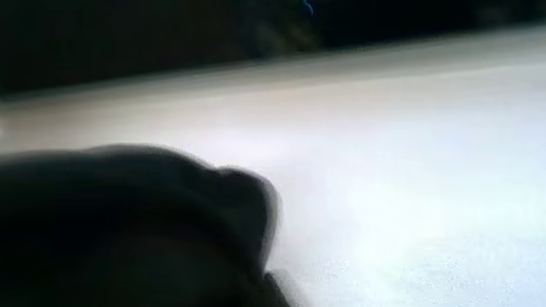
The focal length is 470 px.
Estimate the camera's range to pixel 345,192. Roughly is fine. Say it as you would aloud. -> Fifty-four centimetres
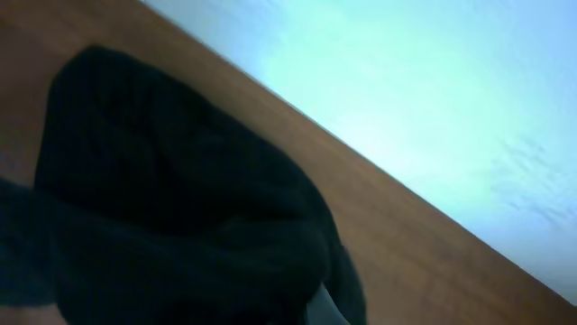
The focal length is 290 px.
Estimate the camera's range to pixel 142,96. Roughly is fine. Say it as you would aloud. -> Forty centimetres
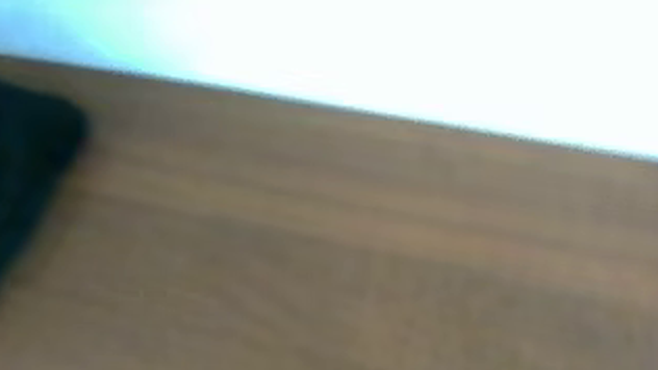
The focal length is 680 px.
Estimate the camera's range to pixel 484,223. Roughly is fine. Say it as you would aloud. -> Sixty-one centimetres
